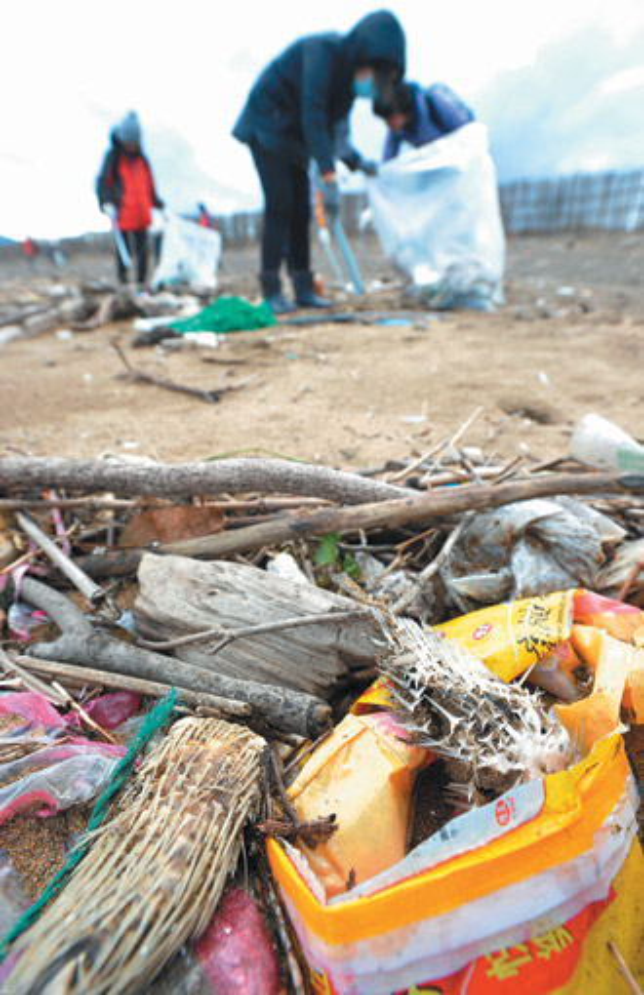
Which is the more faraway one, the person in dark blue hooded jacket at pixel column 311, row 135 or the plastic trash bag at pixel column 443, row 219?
plastic trash bag

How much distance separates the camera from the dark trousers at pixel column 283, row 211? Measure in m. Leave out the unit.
3.609

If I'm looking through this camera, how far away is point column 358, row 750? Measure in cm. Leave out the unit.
93.0

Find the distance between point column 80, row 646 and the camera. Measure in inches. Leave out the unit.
44.7

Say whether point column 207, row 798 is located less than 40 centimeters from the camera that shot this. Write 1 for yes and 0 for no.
0

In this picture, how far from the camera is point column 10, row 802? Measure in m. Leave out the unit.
0.918

